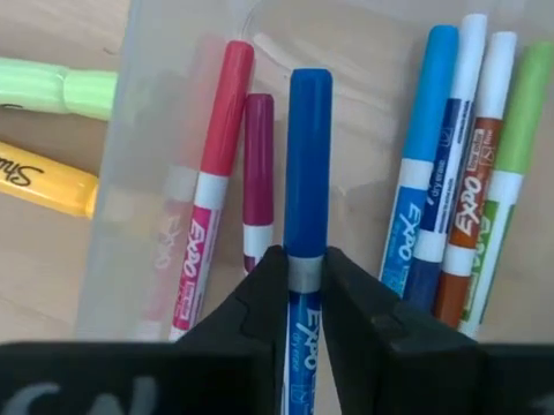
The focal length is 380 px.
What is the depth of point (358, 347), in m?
0.072
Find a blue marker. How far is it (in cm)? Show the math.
Pixel: (438, 67)
Opposite edges: (403, 155), (432, 162)
Apparent size = sqrt((432 - 403)**2 + (162 - 155)**2) = 30 px
Actual size ~ 1.0 cm
Depth = focal length * actual size / apparent size = 380 * 1.0 / 30 = 12.7 cm
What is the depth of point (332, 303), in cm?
9.1
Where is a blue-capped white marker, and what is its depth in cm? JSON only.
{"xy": [423, 281], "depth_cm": 13.9}
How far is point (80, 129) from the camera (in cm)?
14.4
